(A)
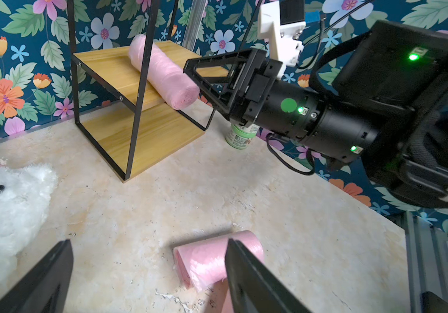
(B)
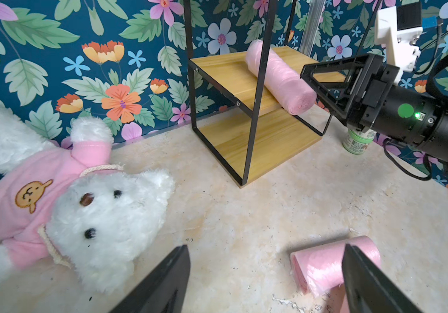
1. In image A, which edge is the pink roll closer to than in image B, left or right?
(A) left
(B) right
(A) left
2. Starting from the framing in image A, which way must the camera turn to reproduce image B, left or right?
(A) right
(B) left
(B) left
